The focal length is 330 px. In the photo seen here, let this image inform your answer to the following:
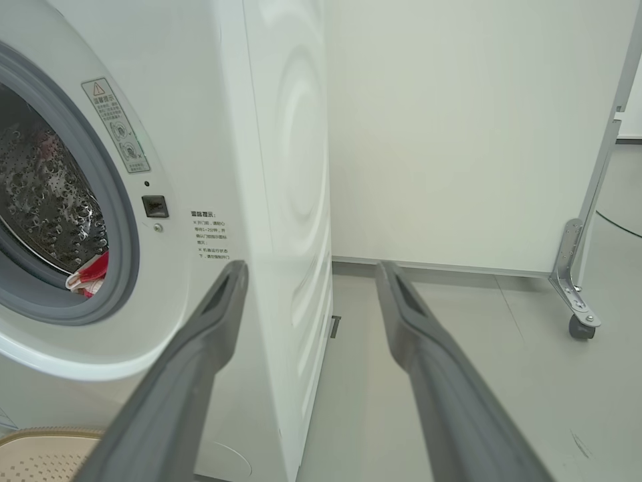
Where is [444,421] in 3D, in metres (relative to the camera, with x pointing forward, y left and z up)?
(0.060, -0.023, -0.034)

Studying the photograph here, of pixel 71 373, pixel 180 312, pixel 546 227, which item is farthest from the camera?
pixel 546 227

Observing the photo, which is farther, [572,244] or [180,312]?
[572,244]

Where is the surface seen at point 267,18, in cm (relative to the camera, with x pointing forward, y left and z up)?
(28.2, 4.6, 18.6)

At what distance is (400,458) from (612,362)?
509 millimetres

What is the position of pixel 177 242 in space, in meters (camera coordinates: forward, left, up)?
(0.291, 0.132, -0.001)

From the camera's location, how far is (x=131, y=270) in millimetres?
315

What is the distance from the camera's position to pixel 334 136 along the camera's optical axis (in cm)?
81.0

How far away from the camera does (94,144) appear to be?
265 millimetres

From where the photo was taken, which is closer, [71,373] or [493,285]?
[71,373]

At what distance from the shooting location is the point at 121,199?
282 mm

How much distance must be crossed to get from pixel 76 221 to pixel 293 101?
0.466 meters

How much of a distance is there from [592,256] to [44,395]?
1.413 m

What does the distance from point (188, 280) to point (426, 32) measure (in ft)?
2.288

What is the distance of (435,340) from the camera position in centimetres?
7.9

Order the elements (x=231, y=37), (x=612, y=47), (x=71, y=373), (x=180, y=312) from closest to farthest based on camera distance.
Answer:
(x=231, y=37) → (x=180, y=312) → (x=71, y=373) → (x=612, y=47)

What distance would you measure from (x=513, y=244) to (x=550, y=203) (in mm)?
120

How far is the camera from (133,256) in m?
0.308

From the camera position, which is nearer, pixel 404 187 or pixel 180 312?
pixel 180 312

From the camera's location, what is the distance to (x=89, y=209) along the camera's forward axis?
0.577 meters

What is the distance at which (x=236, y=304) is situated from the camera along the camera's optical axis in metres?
0.092

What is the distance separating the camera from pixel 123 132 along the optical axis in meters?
0.256

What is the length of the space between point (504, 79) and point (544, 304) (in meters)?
0.543
